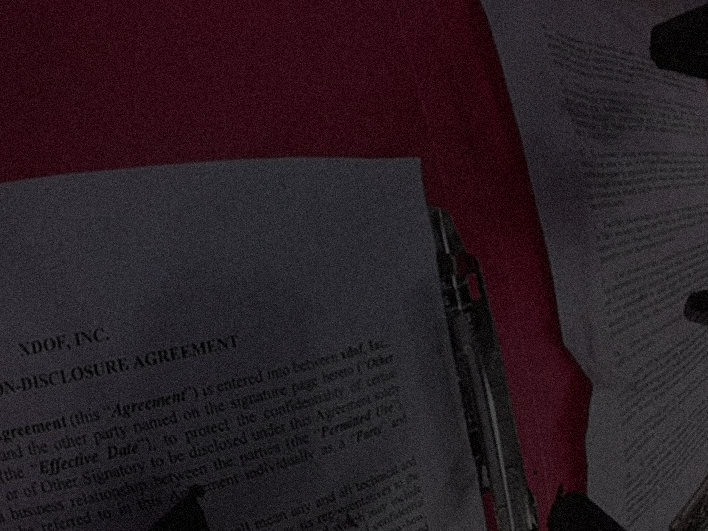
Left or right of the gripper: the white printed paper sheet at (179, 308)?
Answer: left
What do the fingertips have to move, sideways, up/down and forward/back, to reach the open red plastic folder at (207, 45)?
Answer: left 4.7 cm, up 9.3 cm and forward 7.4 cm
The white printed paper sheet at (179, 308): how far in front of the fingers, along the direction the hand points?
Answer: ~2.9 cm
